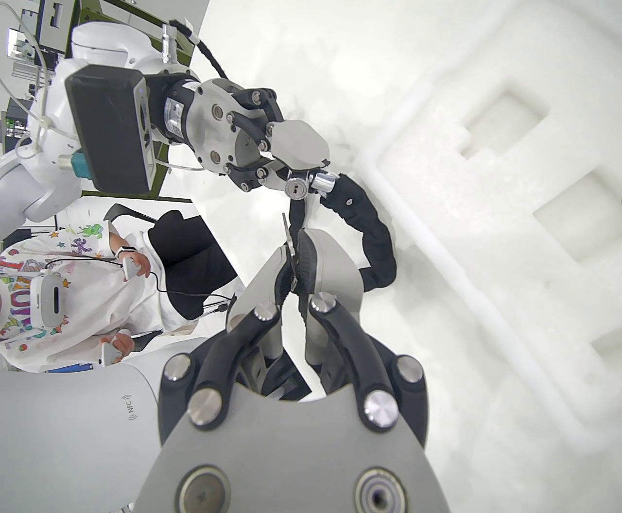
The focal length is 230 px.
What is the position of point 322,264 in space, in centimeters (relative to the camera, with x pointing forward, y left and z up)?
(10.3, -0.9, -0.8)

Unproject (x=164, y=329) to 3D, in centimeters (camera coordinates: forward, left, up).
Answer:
(84.2, 50.0, -30.1)

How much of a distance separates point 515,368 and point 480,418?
3.66 inches

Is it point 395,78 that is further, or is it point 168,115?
point 395,78

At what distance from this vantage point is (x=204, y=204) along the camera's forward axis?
518 millimetres

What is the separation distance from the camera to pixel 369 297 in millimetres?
288

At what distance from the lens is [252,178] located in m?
0.213

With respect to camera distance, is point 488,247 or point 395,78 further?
point 395,78

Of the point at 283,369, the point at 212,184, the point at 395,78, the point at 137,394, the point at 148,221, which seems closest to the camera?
the point at 395,78

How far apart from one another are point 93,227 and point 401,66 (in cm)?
107.0

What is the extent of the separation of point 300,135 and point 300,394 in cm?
75.3

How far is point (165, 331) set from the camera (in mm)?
856

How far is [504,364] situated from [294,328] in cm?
26.7

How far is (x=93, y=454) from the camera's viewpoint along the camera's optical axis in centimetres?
26.8

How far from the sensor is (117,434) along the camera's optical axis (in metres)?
0.301

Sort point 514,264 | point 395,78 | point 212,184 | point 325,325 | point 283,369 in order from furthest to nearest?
1. point 283,369
2. point 212,184
3. point 395,78
4. point 514,264
5. point 325,325

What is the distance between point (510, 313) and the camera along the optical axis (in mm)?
170

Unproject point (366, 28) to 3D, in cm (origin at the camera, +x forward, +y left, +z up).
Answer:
(24.9, -7.6, 24.9)

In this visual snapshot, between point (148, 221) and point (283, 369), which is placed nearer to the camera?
point (283, 369)

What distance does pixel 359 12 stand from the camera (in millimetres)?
251

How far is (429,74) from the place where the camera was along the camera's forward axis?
0.600ft

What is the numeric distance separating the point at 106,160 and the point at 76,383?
384 millimetres

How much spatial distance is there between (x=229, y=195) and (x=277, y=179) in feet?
0.907
